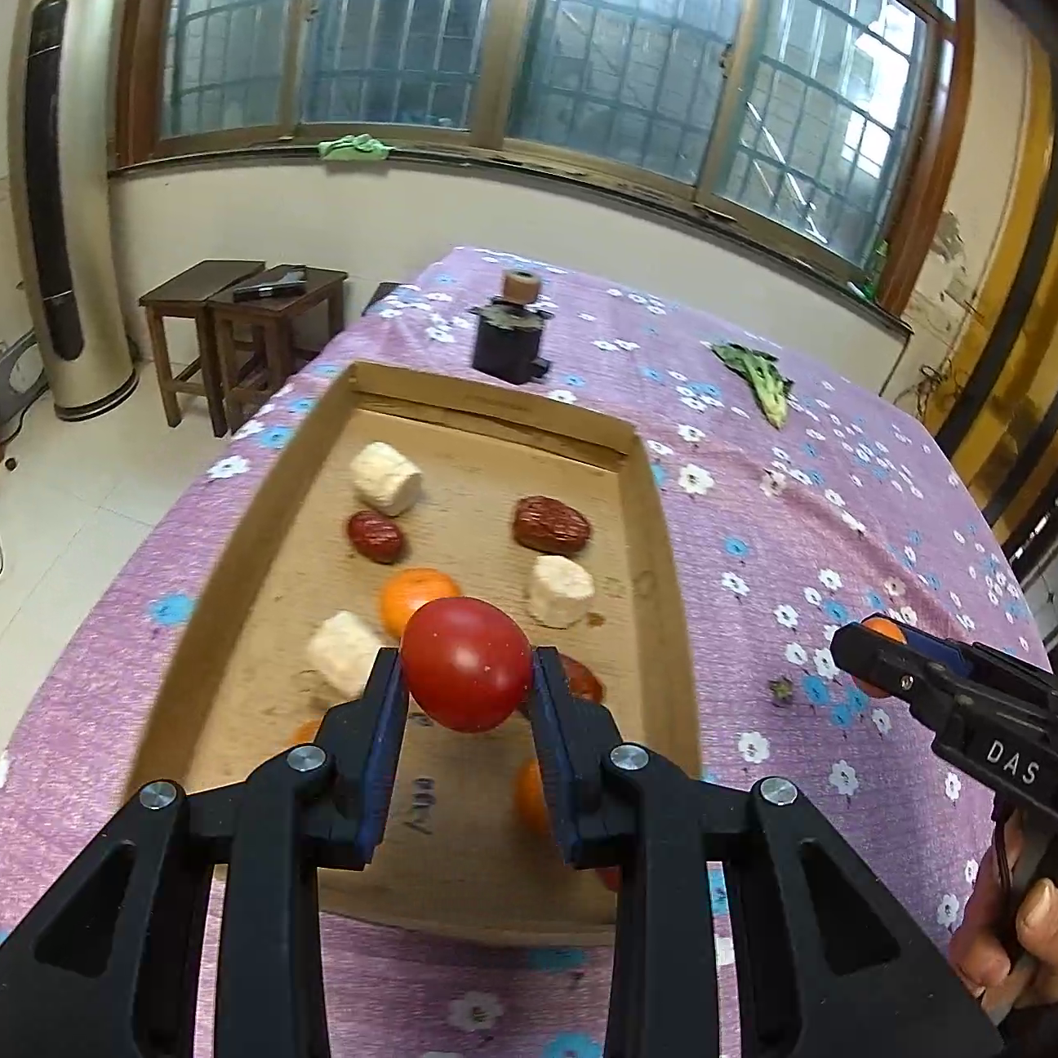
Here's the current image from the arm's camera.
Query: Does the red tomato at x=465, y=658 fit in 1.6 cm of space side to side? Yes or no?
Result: no
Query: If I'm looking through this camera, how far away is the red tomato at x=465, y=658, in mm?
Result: 103 mm
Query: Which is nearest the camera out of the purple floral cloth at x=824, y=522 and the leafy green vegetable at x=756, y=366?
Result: the purple floral cloth
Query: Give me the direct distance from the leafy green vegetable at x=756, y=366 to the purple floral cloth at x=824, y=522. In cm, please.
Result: 27.7 cm
